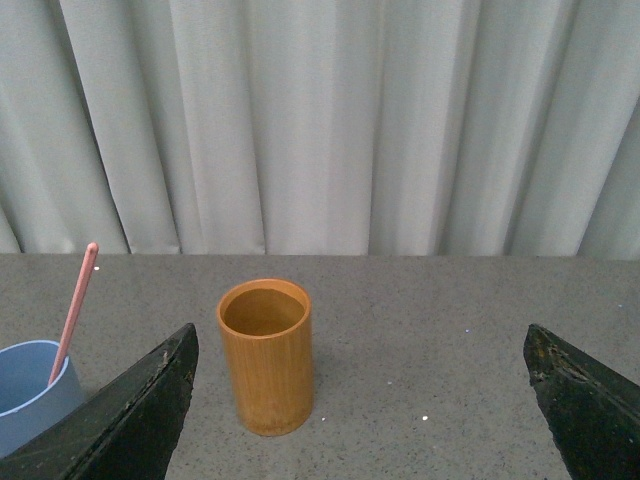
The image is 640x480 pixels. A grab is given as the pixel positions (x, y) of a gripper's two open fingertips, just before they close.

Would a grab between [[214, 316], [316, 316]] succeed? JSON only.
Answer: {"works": true}

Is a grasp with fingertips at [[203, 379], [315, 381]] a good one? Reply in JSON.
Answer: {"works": false, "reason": "slips"}

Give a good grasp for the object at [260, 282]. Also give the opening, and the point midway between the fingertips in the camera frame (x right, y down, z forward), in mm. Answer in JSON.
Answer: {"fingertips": [[212, 323], [314, 311]], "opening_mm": 90, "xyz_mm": [-49, 63, 351]}

